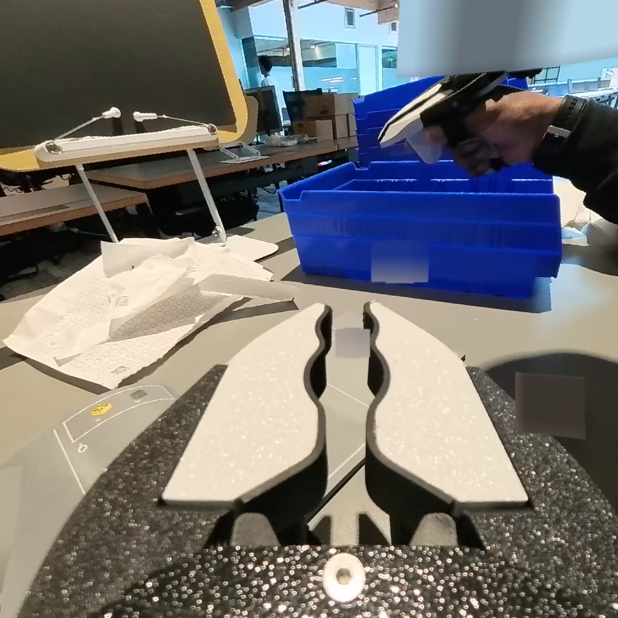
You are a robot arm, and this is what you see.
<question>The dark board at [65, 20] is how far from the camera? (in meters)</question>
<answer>0.460</answer>
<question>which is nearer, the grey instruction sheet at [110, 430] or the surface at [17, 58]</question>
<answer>grey instruction sheet at [110, 430]</answer>
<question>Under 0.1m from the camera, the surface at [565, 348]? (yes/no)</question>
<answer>no</answer>
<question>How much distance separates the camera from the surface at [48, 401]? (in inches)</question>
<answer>11.7</answer>
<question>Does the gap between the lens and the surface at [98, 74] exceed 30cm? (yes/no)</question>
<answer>yes</answer>
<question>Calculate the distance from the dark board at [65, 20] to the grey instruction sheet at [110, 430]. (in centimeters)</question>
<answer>49.4</answer>
